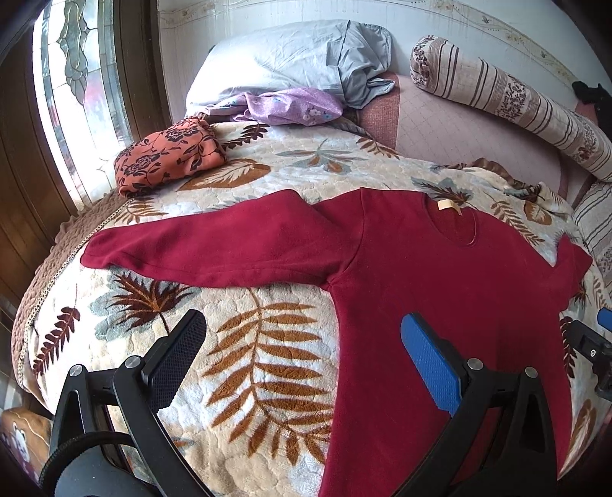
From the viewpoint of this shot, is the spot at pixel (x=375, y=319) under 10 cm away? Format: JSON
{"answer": false}
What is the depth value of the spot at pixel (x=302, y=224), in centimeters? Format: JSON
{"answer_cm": 27.3}
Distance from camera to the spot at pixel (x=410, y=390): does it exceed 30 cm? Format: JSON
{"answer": false}
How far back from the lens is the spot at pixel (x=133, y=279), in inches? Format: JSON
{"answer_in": 9.4}
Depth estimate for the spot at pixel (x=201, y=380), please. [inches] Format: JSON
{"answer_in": 6.6}
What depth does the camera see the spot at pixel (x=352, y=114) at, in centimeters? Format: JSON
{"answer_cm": 56.5}
